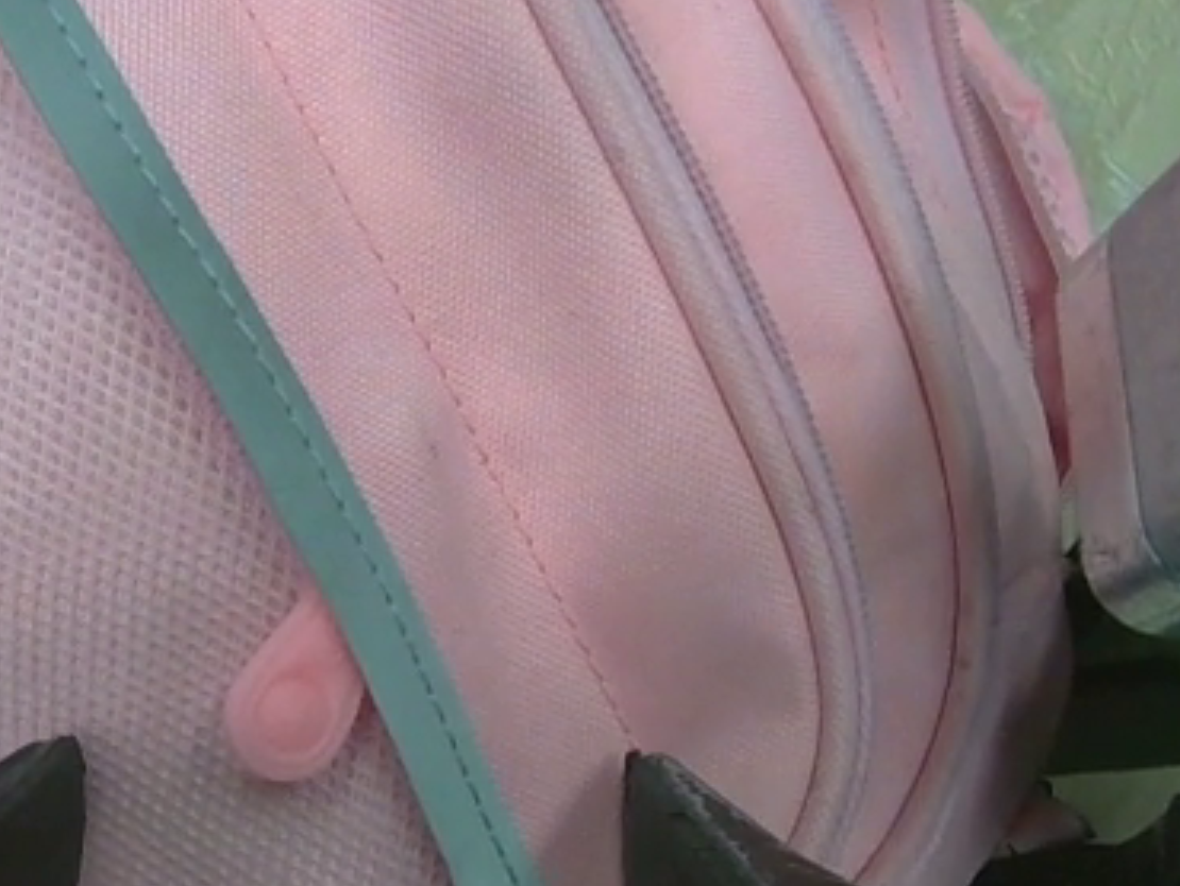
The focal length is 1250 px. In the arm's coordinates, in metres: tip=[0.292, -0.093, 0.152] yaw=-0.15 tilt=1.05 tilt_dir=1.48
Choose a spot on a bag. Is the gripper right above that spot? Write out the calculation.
Bag: pixel (368, 320)
Spot straight below the gripper: (350, 789)
Offset right in the image ≈ 0.003 m
Offset up in the image ≈ 0.052 m
Image right, in the arm's axes = (cos(yaw), sin(yaw)) = (cos(-0.15), sin(-0.15)) = (0.989, -0.149)
Image up, in the arm's axes = (-sin(yaw), cos(yaw)) = (0.149, 0.989)
Move = offset right * image right + offset up * image up = 0.003 * (0.989, -0.149) + 0.052 * (0.149, 0.989) = (0.011, 0.051) m
Target = tip + move = (0.292, -0.093) + (0.011, 0.051) = (0.303, -0.042) m
Length of the move = sqrt(0.011^2 + 0.051^2) = 0.052 m
Lined up (within 0.02 m)? 0.052 >= 0.02, so no
